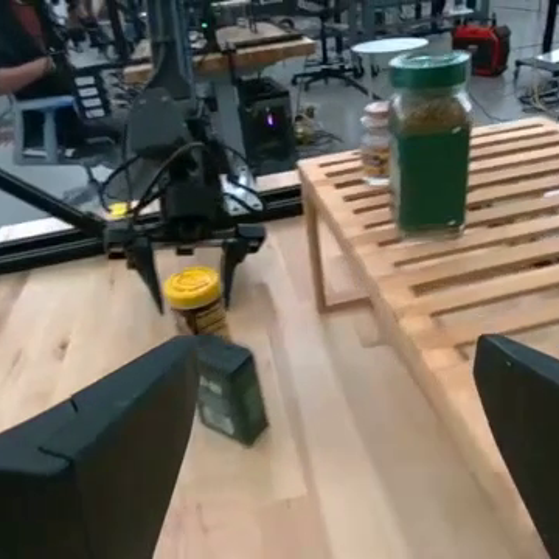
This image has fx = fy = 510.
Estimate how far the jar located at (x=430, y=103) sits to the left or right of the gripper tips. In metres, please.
Maybe 0.067 metres right.
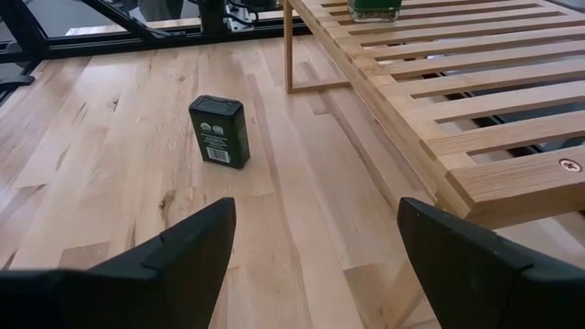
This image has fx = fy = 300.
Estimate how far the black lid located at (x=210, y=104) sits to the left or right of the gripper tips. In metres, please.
Maybe 0.103 metres left.
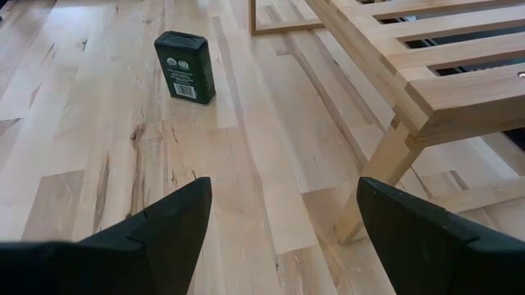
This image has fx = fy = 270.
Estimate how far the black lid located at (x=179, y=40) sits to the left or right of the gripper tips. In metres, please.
Maybe 0.107 metres left.
